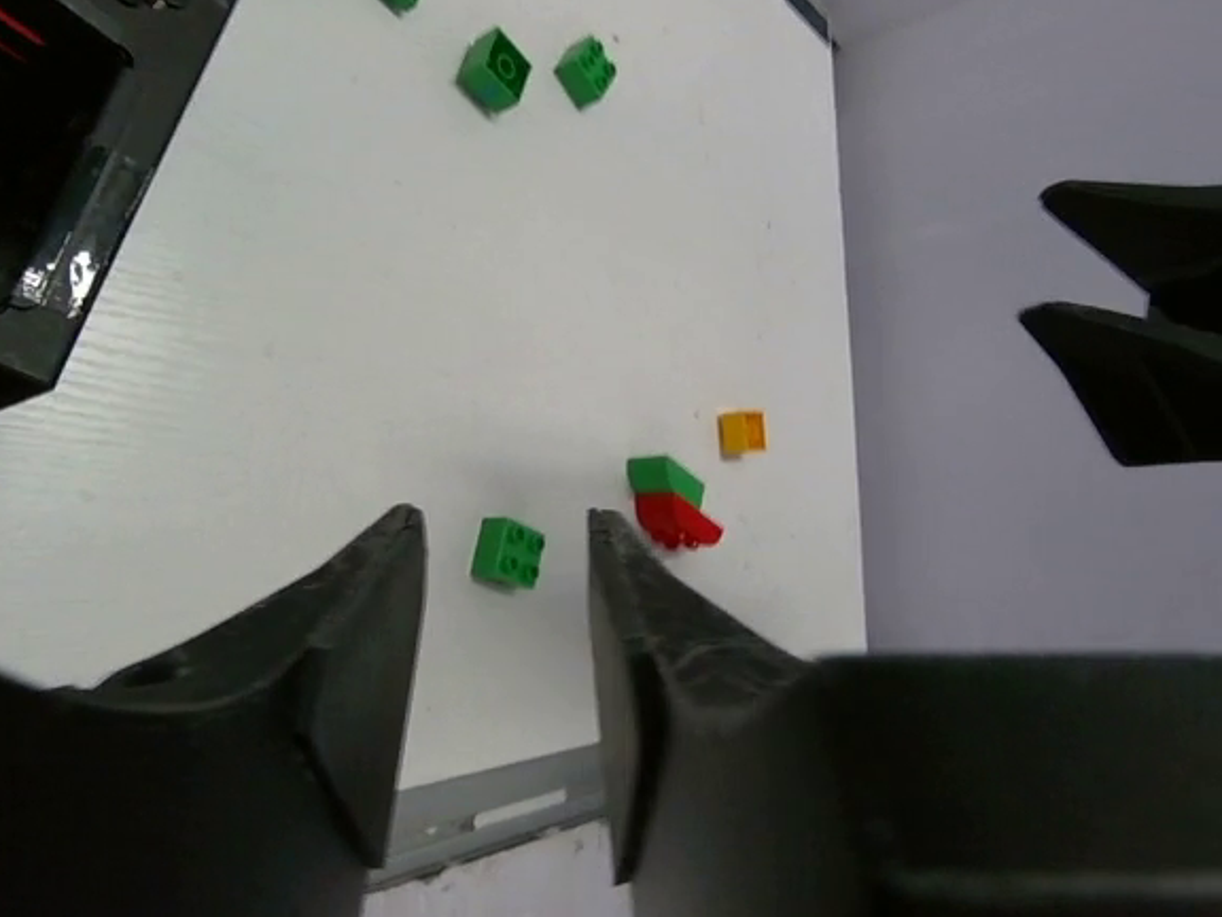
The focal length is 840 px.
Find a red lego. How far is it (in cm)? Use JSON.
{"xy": [669, 518], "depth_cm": 54.5}
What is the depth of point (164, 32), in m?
0.21
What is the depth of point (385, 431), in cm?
41.4
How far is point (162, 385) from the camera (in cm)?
33.6
